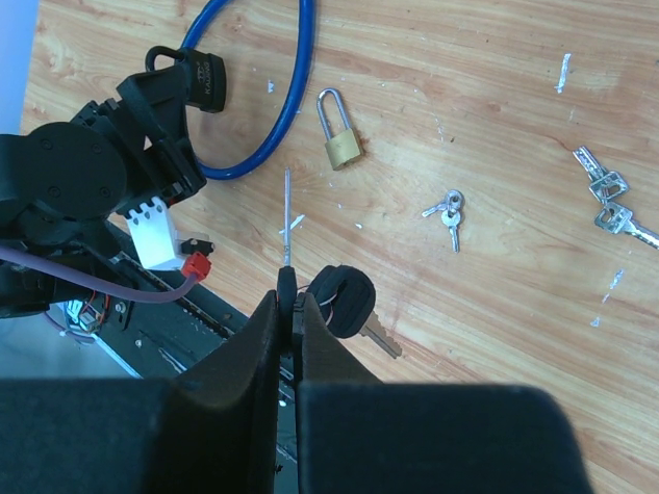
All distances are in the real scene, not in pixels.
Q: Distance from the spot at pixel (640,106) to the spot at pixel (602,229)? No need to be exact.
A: approximately 80 mm
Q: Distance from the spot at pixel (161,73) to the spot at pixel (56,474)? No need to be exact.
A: approximately 392 mm
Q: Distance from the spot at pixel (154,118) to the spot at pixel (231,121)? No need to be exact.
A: approximately 128 mm
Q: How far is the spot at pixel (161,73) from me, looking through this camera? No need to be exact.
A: approximately 366 mm
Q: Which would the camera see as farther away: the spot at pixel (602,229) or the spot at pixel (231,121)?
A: the spot at pixel (231,121)
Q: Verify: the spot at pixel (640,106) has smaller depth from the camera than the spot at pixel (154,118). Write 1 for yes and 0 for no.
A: 1
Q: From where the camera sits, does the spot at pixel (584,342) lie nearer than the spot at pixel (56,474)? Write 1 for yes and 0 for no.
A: 0
